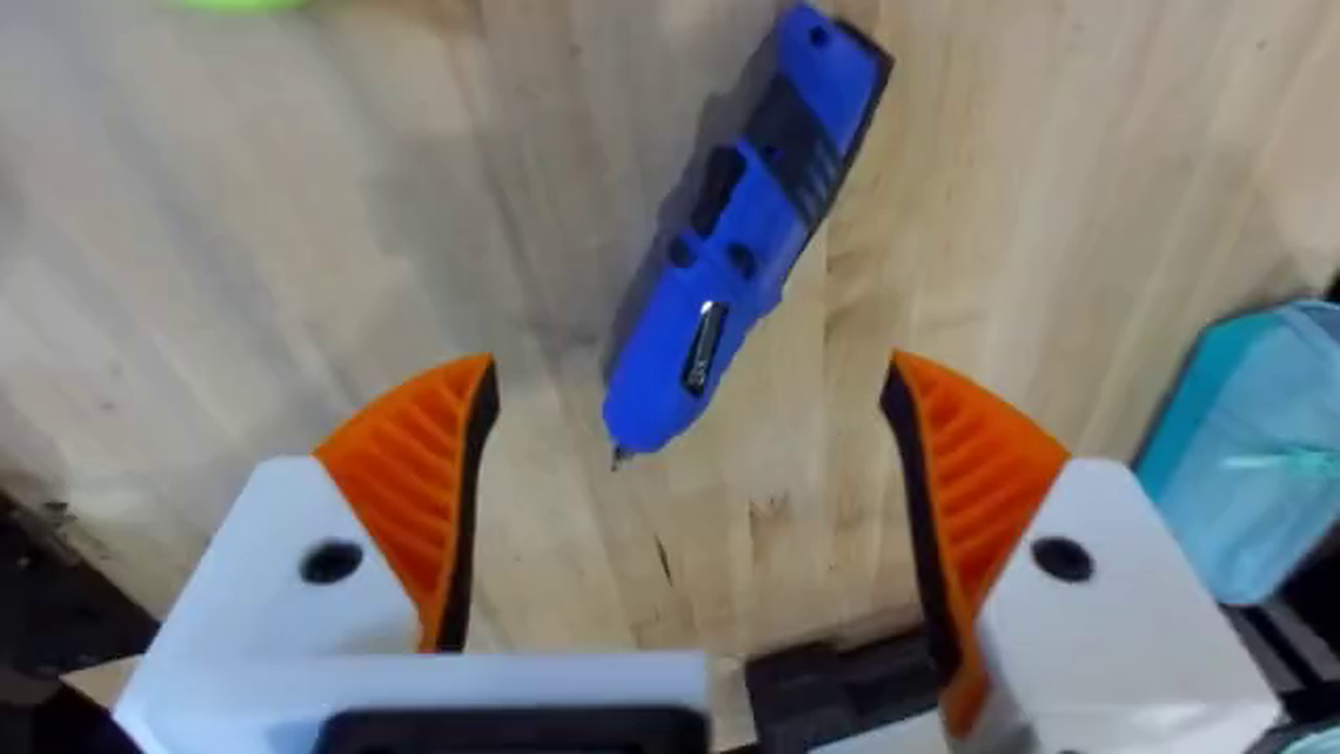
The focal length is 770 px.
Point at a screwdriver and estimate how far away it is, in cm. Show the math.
Pixel: (746, 231)
Opposite edges: (685, 223), (788, 275)
Span in the image = √((788 − 685)² + (275 − 223)²) = 115 px
Physical span ≈ 4.6 cm
Depth = focal length × physical span ÷ span in the image = 770 × 4.6 ÷ 115 = 30.8 cm
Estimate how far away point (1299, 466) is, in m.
0.456
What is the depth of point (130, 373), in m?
0.312
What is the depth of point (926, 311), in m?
0.399
